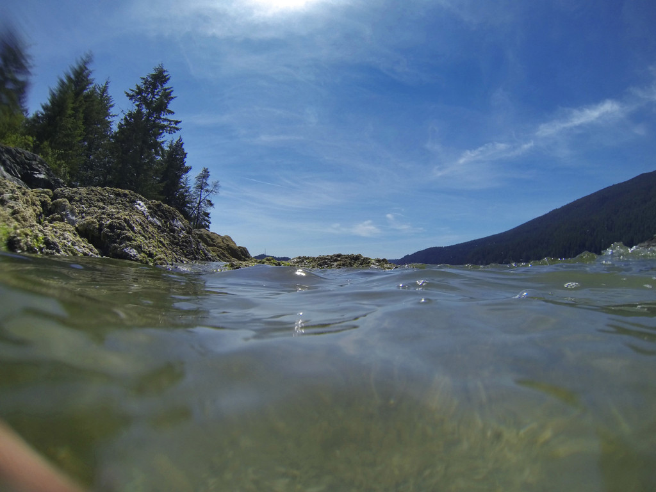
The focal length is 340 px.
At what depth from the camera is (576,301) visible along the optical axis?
336cm

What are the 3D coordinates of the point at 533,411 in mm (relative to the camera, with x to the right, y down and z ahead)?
(763, 615, 1260)

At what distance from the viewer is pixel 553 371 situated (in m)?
1.58

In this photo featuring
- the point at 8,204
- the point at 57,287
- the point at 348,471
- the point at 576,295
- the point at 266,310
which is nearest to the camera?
the point at 348,471

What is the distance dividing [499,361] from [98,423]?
168cm

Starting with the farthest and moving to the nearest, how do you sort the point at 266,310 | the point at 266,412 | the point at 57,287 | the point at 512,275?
the point at 512,275
the point at 266,310
the point at 57,287
the point at 266,412

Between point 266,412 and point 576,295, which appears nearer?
point 266,412

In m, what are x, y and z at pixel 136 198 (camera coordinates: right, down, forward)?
(-4.71, -1.16, 8.33)

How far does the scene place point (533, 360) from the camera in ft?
5.61

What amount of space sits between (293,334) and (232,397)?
849 mm

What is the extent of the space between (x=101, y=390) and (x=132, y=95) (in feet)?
111

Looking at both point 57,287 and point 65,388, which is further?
point 57,287

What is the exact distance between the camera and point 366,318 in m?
2.61

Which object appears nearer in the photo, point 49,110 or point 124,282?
point 124,282

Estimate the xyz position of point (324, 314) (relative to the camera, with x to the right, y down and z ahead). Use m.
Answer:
(-0.03, 0.57, 2.82)

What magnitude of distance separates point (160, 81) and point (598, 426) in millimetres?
34736

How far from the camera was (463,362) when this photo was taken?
1.67 metres

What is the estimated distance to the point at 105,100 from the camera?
3219 centimetres

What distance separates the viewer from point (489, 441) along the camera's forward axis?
44.6 inches

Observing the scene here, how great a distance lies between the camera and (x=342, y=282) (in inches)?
231

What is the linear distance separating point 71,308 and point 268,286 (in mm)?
3448

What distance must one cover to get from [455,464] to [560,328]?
5.48 ft

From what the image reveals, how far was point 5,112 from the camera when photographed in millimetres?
2365
